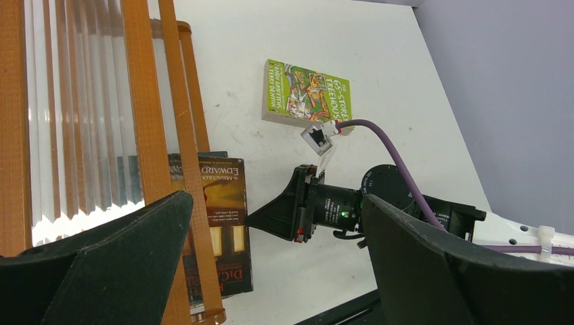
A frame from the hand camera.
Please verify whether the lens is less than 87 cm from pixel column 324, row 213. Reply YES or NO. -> YES
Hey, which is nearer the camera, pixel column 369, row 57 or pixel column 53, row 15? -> pixel column 53, row 15
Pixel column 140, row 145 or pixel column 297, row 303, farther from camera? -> pixel column 297, row 303
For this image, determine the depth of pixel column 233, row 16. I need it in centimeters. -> 63.1
